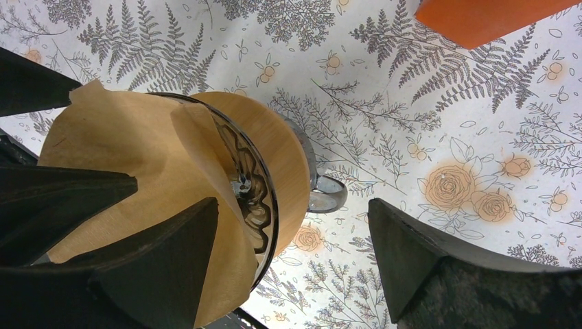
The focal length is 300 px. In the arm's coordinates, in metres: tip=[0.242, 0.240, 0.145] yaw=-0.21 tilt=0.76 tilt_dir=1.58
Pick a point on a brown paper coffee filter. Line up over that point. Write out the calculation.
Brown paper coffee filter: at (112, 133)
Going straight down, the gripper lands at: (302, 191)
Error right in the image ≈ -0.071 m
Error up in the image ≈ 0.036 m
Image right, in the arm's axes = (cos(yaw), sin(yaw)) = (cos(-0.21), sin(-0.21)) = (0.978, -0.208)
Image up, in the arm's axes = (-sin(yaw), cos(yaw)) = (0.208, 0.978)
Move = error right × image right + error up × image up = -0.071 × (0.978, -0.208) + 0.036 × (0.208, 0.978) = (-0.062, 0.050) m
Goal = tip + move = (0.242, 0.240) + (-0.062, 0.050) = (0.180, 0.290) m
Length of the move = √((-0.062)² + 0.050²) = 0.080 m
Lined up to begin with (within 0.02 m)? 0.080 ≥ 0.02, so no
